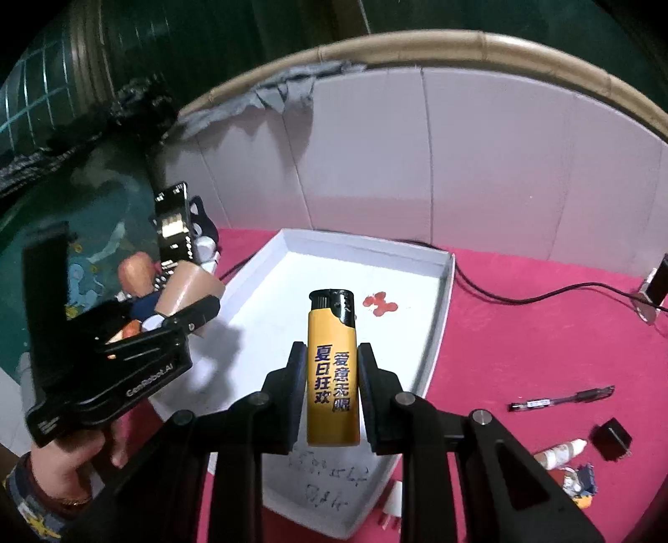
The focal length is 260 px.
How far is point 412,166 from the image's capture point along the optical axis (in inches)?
11.64

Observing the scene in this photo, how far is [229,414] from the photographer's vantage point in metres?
0.068

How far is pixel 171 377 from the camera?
0.118 meters

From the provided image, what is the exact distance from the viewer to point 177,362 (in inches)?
4.86

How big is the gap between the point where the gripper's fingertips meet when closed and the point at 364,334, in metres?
0.145

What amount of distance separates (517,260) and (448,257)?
12.9 cm

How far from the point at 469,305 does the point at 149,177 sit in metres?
0.663

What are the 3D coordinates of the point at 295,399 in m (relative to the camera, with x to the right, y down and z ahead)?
(-0.013, 0.042, 0.084)

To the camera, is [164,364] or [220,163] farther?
[220,163]

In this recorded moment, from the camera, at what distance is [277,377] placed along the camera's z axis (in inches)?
3.61

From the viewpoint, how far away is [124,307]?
16.1cm

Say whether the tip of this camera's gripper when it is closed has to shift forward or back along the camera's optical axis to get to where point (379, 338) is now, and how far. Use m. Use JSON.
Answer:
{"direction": "forward", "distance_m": 0.133}

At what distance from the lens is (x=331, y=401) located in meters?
0.102

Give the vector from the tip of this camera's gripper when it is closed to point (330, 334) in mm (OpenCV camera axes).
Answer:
(-2, -12, -11)

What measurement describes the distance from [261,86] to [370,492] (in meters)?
0.492

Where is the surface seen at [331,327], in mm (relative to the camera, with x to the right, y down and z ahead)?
(0, 22, 120)

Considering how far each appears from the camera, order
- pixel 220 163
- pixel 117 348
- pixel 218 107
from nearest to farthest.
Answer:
pixel 117 348 < pixel 218 107 < pixel 220 163

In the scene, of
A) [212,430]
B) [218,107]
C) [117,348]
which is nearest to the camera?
[212,430]

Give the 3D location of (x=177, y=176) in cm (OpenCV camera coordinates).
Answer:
(-34.1, -23.2, 45.7)

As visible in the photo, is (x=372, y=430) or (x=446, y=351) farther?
(x=446, y=351)

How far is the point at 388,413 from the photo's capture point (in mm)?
73

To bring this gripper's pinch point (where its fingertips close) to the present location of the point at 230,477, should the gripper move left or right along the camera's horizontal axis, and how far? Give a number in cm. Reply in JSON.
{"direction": "left", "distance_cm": 2.5}

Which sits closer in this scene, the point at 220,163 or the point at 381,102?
the point at 381,102

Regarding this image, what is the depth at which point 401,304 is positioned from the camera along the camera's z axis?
291 millimetres

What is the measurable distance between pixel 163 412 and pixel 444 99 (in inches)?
18.31

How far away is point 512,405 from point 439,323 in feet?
0.365

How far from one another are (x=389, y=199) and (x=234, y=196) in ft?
0.948
